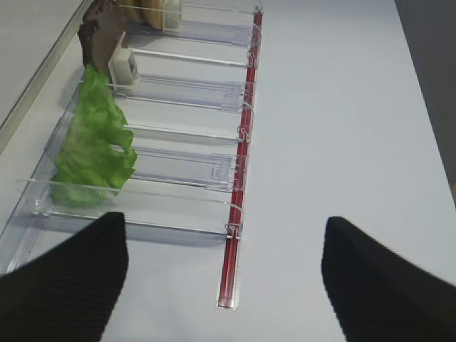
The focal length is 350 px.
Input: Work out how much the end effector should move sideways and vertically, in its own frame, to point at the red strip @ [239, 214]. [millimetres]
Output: 10 right, 91 down
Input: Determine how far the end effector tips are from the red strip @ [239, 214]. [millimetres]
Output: 188
